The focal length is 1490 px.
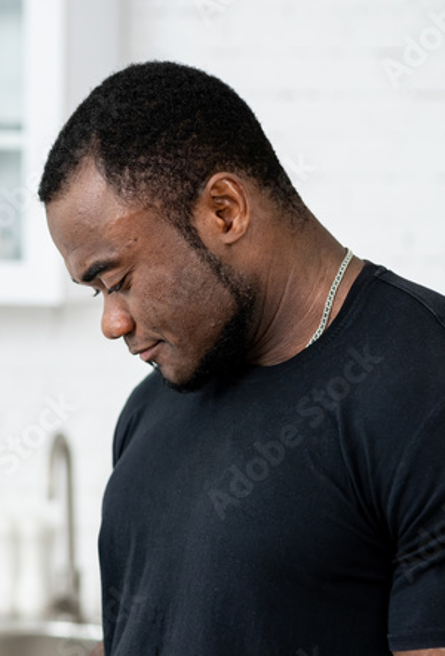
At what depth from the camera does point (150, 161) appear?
4.61 ft

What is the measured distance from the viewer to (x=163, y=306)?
143 cm

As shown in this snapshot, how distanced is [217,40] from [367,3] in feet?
1.00

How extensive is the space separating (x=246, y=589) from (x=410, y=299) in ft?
1.02

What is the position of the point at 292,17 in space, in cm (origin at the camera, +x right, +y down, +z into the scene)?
(14, -62, 308)

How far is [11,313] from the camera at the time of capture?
3.19m

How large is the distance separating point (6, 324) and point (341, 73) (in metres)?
0.87

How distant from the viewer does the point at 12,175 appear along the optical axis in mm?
2891

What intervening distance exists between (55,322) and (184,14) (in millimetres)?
682

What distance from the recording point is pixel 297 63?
307 centimetres

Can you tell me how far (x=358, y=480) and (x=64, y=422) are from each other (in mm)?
1886

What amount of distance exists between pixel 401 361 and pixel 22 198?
5.40 feet

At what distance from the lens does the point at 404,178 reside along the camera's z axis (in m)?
3.03

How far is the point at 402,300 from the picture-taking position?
1409 millimetres

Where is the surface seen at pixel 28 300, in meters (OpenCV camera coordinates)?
(-0.37, -0.05, 2.84)

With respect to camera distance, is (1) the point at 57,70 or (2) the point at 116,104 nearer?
(2) the point at 116,104

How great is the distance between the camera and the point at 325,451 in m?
1.36

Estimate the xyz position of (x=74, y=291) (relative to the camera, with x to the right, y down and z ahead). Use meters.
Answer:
(-0.30, -0.07, 3.03)

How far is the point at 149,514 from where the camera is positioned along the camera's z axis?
4.97ft

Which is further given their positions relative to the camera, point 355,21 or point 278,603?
point 355,21
